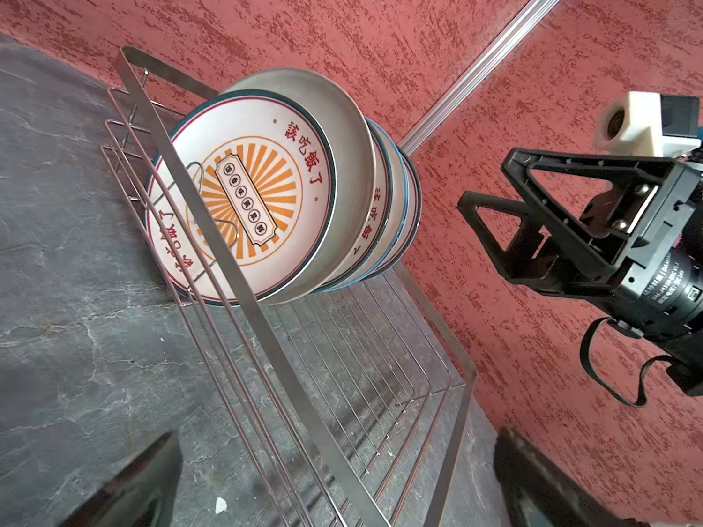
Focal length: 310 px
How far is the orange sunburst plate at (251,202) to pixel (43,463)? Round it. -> 0.20 metres
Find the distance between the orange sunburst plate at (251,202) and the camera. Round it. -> 0.27 metres
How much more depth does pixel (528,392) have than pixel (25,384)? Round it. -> 0.53 metres
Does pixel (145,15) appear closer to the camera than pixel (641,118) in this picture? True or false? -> False
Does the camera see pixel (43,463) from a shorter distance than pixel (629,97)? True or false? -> True
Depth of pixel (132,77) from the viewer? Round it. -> 0.23 metres
